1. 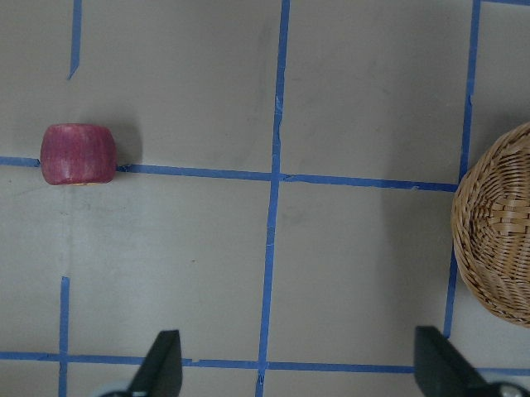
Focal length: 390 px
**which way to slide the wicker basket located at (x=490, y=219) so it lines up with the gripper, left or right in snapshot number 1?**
Left.

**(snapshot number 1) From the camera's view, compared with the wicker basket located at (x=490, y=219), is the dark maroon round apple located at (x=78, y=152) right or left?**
Left.

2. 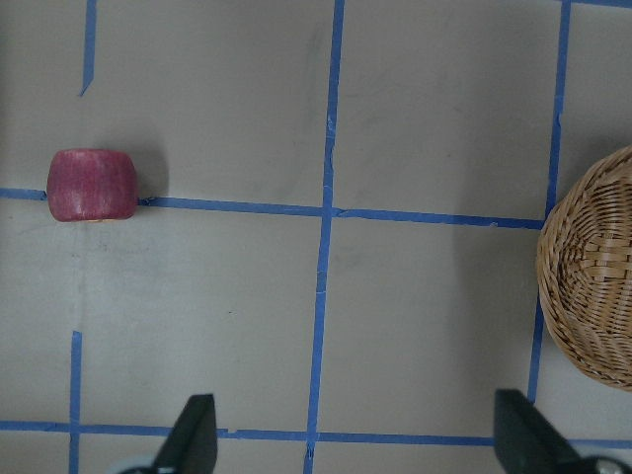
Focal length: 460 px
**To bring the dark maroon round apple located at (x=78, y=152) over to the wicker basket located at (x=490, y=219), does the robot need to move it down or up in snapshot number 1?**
Down.

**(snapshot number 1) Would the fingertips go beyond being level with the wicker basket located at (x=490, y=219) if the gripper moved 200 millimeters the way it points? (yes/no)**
No.

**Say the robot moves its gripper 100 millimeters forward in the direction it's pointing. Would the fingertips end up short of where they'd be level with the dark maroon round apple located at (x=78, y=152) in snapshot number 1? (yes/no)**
Yes.

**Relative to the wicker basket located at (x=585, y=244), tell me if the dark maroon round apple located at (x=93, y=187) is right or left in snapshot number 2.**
Left.

